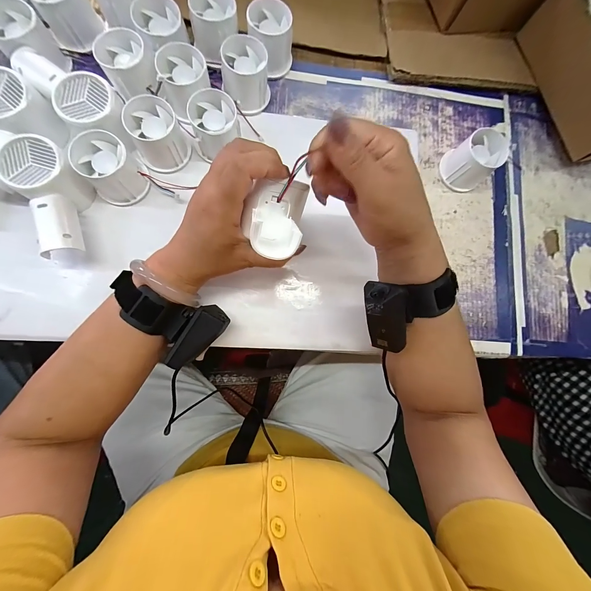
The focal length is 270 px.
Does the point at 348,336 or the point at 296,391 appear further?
the point at 296,391

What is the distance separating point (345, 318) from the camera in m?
0.317

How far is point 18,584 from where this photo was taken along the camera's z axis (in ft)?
0.519

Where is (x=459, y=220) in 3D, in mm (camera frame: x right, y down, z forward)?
(214, -98, 351)

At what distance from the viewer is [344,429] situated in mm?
425

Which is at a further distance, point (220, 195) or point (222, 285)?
point (222, 285)

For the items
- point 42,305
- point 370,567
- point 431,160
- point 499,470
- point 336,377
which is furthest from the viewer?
point 336,377

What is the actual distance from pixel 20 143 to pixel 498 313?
1.816 ft

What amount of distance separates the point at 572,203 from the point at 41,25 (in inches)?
26.90

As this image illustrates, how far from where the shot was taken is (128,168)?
27.4cm

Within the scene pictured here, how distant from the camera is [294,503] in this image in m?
0.219

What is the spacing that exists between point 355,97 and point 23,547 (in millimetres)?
529

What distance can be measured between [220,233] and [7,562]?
0.811 ft

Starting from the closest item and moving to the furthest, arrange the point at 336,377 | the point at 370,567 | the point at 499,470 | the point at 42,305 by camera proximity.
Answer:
the point at 370,567, the point at 499,470, the point at 42,305, the point at 336,377

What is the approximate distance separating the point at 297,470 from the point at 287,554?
0.197ft

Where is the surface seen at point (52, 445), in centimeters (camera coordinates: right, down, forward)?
(-20.9, 12.9, 22.9)

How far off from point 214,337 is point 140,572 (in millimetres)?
165

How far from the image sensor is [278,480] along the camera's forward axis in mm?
232

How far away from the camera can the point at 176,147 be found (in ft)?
0.963

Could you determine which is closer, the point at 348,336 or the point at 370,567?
the point at 370,567

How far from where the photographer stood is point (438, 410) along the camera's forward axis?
0.913ft

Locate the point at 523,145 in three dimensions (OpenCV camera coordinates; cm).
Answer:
(31.9, -21.0, 37.4)

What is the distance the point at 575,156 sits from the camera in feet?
1.156
